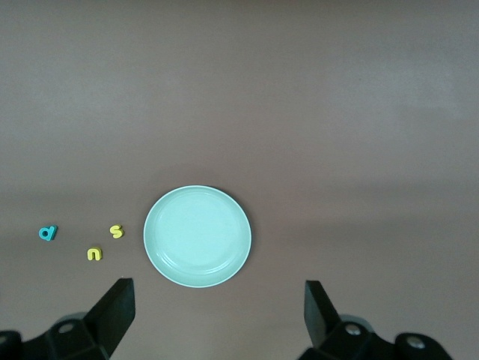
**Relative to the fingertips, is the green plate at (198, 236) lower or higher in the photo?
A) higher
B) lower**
A

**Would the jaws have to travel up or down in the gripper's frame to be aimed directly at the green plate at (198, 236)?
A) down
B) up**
A

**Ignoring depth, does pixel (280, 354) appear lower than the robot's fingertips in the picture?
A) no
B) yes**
B

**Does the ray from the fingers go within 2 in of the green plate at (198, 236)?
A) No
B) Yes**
A

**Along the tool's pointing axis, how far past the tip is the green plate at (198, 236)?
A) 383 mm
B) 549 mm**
A

